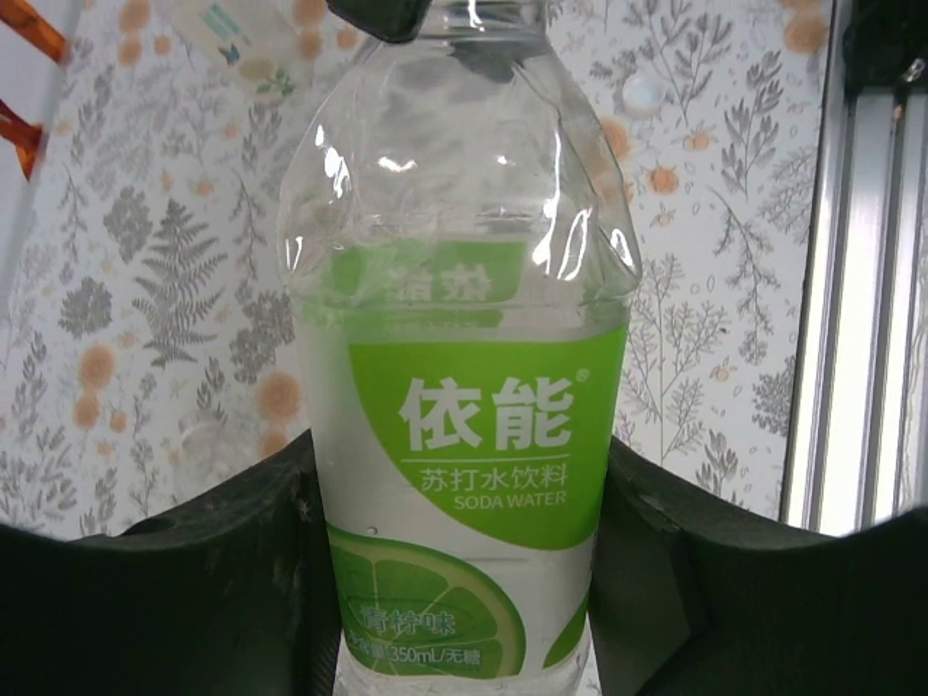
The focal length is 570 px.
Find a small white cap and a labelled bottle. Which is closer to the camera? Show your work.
Small white cap: pixel (643, 93), depth ≈ 42.8 cm
Labelled bottle: pixel (458, 250), depth ≈ 7.9 cm
Compare the depths: 7.9 < 42.8
Answer: labelled bottle
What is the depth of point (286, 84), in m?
0.49
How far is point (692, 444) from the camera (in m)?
0.39
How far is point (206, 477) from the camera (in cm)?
47.7
